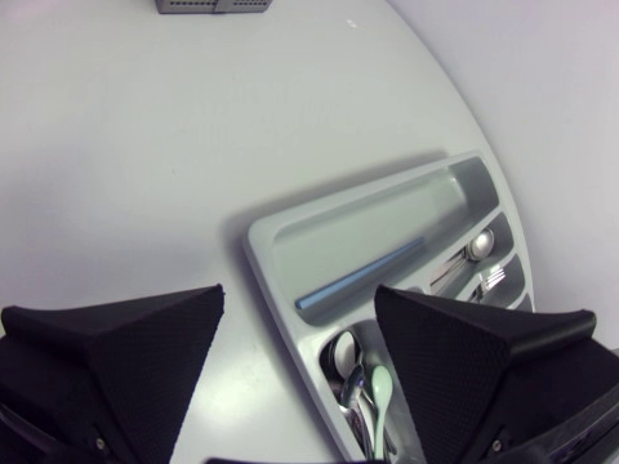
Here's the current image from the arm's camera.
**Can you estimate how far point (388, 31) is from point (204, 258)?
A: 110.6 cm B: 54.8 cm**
B

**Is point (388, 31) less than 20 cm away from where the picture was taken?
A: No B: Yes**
A

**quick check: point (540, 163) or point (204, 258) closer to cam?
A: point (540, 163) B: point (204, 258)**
B

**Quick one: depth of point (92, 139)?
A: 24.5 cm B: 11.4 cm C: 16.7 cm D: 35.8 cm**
C

